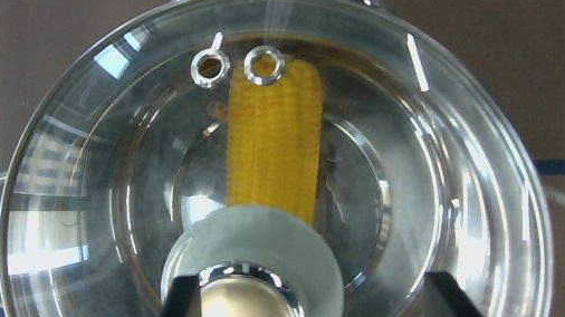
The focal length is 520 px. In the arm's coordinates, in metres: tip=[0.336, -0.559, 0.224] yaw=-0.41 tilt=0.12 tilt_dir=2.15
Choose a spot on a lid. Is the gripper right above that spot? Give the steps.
Lid: pixel (427, 183)
Spot straight below the gripper: (314, 250)
Gap right in the picture: about 0.058 m
Gap up in the picture: about 0.013 m
Picture right, in the arm's axes = (cos(yaw), sin(yaw)) = (cos(-0.41), sin(-0.41)) = (0.917, -0.399)
Picture up, in the arm's axes = (-sin(yaw), cos(yaw)) = (0.399, 0.917)
Move = gap right * picture right + gap up * picture up = 0.058 * (0.917, -0.399) + 0.013 * (0.399, 0.917) = (0.058, -0.011) m
Goal = tip + move = (0.336, -0.559) + (0.058, -0.011) = (0.394, -0.570) m
Length of the move = sqrt(0.058^2 + (-0.011)^2) = 0.059 m
Lined up (within 0.02 m)? 0.059 >= 0.02, so no
